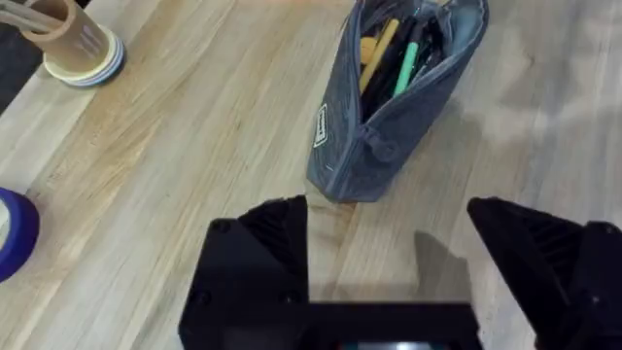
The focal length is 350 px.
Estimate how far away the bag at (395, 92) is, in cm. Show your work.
Actual size ≈ 10.2 cm
Edges: (335, 59), (436, 116)
Size in pixels = sqrt((436 - 335)^2 + (116 - 59)^2) = 116 px
Depth = focal length * actual size / size in pixels = 350 * 10.2 / 116 = 30.8 cm
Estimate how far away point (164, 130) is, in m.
0.381
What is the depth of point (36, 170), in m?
0.373
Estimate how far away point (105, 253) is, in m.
0.339
